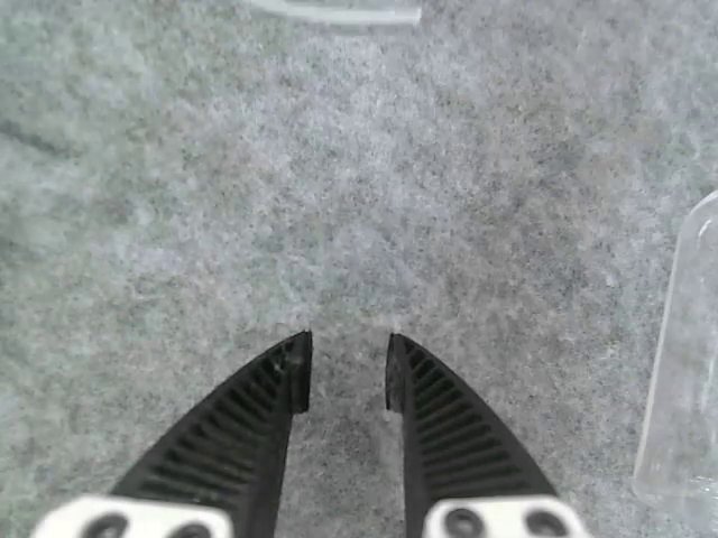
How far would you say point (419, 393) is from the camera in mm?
110

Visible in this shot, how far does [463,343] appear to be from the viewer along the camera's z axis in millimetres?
146

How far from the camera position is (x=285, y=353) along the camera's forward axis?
11.7cm

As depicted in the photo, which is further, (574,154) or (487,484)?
(574,154)

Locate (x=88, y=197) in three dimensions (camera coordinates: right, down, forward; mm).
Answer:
(-71, -18, 129)

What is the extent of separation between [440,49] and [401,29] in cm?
1.3

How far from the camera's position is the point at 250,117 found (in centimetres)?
13.9

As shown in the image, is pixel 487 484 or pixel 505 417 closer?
pixel 487 484

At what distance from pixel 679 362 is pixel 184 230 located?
15.6 cm

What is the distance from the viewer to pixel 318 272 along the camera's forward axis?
0.14 m

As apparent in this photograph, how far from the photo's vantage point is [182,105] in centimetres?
13.5

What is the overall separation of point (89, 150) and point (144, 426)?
0.07m

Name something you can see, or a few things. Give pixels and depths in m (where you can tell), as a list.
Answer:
- tube (336, 12)
- bottle (684, 369): 0.163 m

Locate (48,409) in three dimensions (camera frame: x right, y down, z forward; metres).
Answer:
(-0.079, 0.034, 0.124)

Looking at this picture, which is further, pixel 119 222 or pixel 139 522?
pixel 119 222

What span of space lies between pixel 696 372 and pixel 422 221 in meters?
0.10

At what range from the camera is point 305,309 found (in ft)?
0.45

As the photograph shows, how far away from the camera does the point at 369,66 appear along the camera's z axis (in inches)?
5.77
